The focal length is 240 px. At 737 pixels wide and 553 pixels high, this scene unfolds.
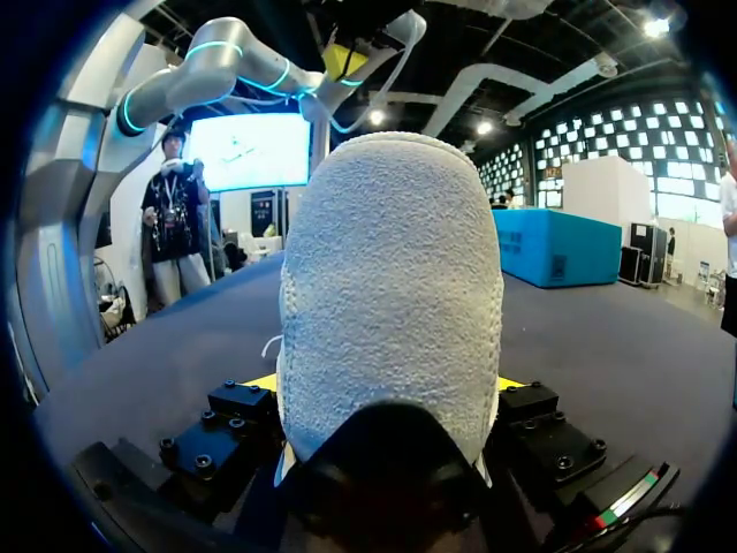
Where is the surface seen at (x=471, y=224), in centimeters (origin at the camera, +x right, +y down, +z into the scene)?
(2.4, -1.6, 6.1)

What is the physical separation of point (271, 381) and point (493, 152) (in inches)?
309.41

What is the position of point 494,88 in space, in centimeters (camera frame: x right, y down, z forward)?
(255.7, -453.1, 382.3)

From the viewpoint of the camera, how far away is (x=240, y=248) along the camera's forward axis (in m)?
3.53

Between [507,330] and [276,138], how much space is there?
6.634 feet

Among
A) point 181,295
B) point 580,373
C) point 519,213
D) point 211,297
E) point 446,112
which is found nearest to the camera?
point 580,373

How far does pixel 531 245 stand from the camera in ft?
1.29

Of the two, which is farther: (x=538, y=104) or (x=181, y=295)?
(x=538, y=104)

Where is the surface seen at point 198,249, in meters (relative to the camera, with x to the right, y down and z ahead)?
(-1.306, -0.238, 1.328)

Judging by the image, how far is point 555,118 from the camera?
3.87 metres

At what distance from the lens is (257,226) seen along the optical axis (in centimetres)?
399.0

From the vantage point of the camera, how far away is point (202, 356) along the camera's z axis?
16.6 centimetres

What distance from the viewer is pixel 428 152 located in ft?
0.21

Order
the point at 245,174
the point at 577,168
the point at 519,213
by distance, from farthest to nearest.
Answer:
the point at 577,168 → the point at 245,174 → the point at 519,213

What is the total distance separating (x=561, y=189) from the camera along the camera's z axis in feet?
14.42

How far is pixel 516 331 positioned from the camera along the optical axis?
224 mm

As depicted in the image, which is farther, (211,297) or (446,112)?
(446,112)

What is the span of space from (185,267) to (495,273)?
1.75 meters

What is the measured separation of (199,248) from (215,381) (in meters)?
1.76

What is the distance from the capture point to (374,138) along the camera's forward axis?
0.07 metres

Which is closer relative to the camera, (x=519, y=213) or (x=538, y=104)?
(x=519, y=213)

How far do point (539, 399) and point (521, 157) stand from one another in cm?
738.4

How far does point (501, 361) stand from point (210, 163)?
2126 mm
